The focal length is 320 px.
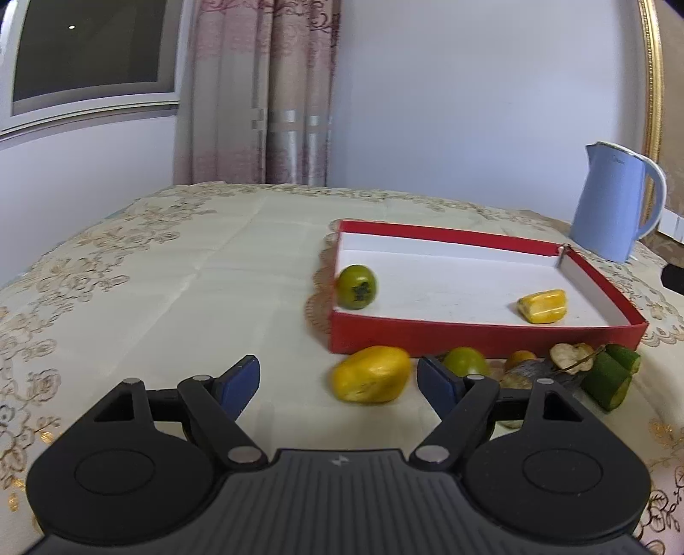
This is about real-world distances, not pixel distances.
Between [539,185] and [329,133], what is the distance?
34.71 inches

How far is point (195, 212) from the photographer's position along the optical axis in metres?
0.47

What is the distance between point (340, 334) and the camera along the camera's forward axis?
209 mm

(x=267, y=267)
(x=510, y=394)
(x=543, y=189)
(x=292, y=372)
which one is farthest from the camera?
(x=543, y=189)

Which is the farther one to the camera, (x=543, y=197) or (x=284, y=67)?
(x=543, y=197)

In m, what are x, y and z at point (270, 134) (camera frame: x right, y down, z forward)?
(-0.210, -0.461, 0.882)

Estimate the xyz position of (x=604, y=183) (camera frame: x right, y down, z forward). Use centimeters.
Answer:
(52.2, -20.2, 44.7)

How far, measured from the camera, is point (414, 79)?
3.481ft

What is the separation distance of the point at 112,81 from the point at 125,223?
56.4 centimetres

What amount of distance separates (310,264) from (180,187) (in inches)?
18.62

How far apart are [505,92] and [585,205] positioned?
0.71 metres

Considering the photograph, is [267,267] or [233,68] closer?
[267,267]

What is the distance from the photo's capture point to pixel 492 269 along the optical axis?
0.35 metres

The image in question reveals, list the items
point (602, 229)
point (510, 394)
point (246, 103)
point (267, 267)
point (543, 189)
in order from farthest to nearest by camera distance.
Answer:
point (543, 189), point (246, 103), point (602, 229), point (267, 267), point (510, 394)

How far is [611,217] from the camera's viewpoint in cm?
45.1

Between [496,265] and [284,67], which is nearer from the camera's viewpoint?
[496,265]

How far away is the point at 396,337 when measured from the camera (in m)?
0.21

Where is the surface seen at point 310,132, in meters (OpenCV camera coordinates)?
(-0.110, -0.564, 1.087)

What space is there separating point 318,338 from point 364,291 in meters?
0.05

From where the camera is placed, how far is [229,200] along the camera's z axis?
526 mm

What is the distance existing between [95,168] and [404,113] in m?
1.11

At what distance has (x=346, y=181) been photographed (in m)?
1.35

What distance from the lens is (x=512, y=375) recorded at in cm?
15.7
